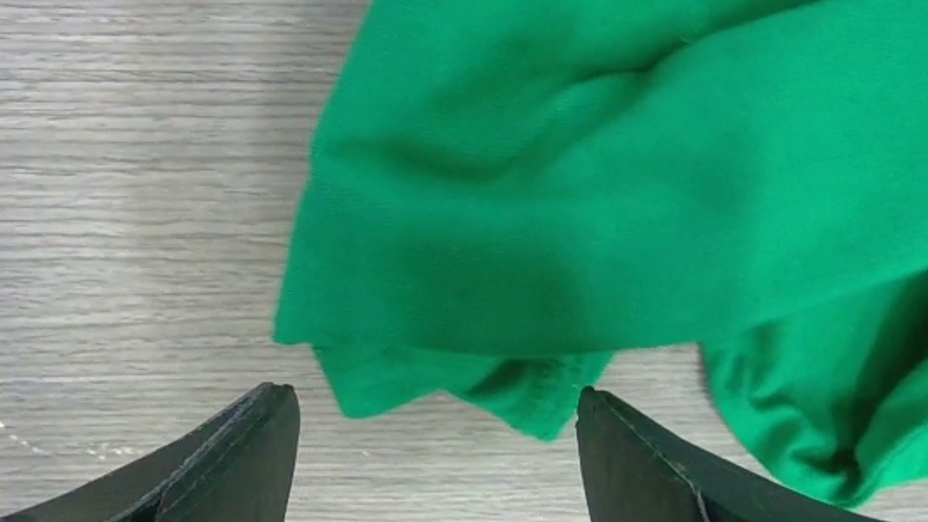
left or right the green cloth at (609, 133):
Right.
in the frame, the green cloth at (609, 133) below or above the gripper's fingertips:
Above.
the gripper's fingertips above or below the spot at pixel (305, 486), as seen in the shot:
Above.
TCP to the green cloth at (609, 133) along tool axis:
1.9 centimeters.
